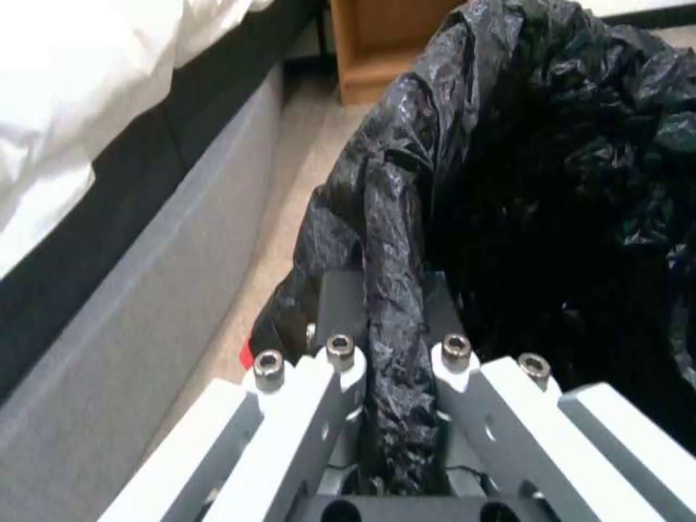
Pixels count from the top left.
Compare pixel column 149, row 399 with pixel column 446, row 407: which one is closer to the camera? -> pixel column 446, row 407
